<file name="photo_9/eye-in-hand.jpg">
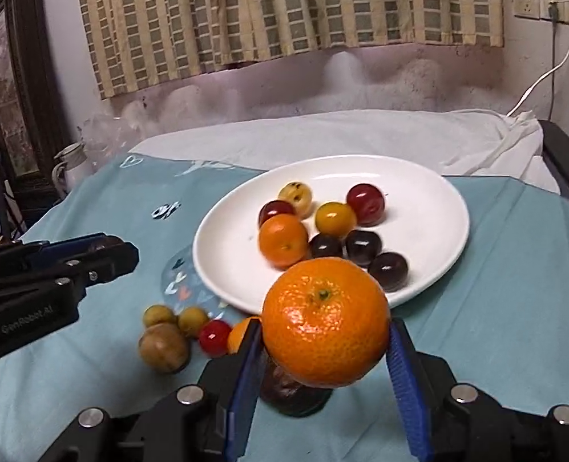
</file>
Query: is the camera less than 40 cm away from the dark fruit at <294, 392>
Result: Yes
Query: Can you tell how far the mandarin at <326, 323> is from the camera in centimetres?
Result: About 10.2 cm
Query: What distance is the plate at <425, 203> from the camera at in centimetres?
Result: About 33.5 cm
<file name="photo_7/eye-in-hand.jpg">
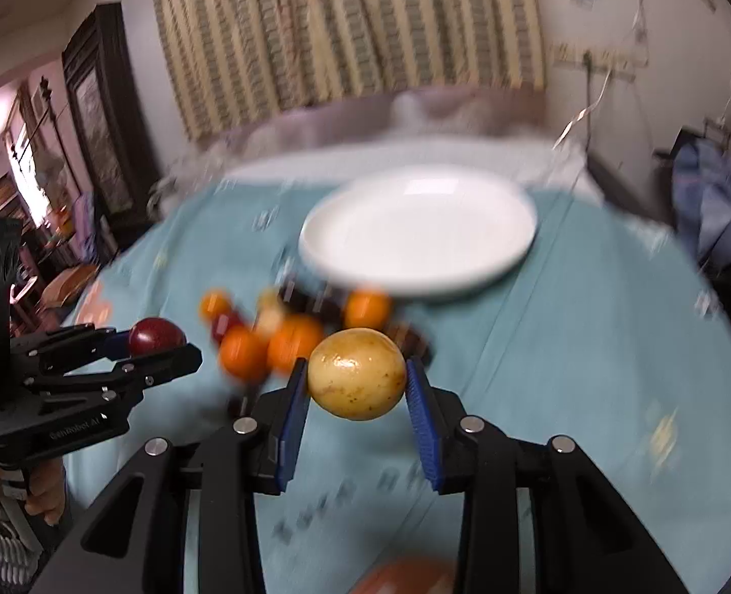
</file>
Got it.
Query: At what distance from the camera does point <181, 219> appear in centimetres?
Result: About 53.3 cm
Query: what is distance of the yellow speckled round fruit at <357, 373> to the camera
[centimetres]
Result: About 10.3 cm
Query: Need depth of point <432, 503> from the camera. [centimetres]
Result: About 14.2 cm
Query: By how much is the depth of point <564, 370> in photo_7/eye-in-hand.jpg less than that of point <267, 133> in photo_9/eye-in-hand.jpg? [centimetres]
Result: 46.2 cm
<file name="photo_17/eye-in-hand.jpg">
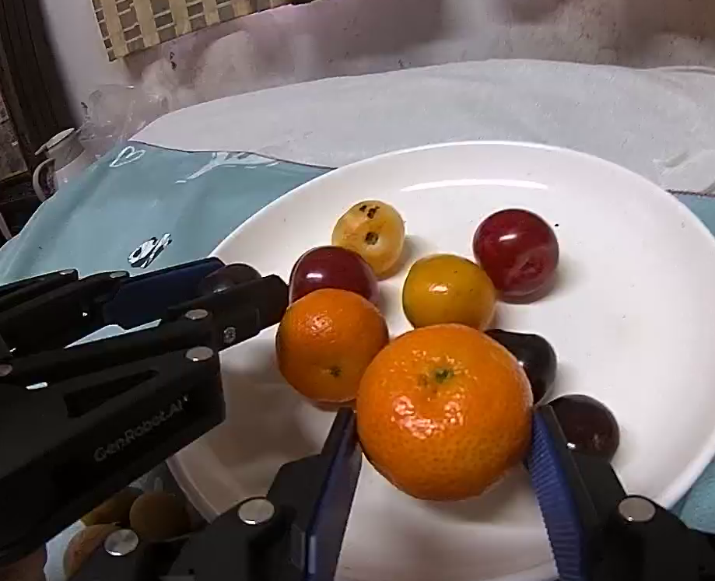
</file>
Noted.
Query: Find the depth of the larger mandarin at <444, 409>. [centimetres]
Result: About 10.1 cm
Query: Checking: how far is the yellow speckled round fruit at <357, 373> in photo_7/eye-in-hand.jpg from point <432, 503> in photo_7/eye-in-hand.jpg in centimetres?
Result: About 10.5 cm
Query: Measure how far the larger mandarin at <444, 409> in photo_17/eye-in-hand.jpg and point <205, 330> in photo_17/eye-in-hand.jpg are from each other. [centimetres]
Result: About 7.1 cm
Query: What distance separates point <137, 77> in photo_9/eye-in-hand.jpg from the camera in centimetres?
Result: About 114.0 cm
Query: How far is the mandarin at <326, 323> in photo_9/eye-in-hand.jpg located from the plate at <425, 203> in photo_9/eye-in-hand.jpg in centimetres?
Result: About 27.3 cm
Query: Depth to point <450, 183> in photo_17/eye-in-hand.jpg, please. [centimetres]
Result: About 28.2 cm
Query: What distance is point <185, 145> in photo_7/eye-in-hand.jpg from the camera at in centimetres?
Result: About 125.9 cm
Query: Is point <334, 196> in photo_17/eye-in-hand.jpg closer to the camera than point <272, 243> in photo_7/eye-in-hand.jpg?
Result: Yes
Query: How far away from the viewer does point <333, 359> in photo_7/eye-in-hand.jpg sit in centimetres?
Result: About 10.7 cm
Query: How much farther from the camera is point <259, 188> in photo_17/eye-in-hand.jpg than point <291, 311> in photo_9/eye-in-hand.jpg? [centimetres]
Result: 27.1 cm
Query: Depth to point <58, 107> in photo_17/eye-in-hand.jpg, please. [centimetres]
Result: About 132.3 cm
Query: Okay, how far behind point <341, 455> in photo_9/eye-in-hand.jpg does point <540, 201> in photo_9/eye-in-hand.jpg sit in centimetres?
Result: About 11.3 cm
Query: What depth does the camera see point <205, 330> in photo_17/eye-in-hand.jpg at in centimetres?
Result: About 13.1 cm
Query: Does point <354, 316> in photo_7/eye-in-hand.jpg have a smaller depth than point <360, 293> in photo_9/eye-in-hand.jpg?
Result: No
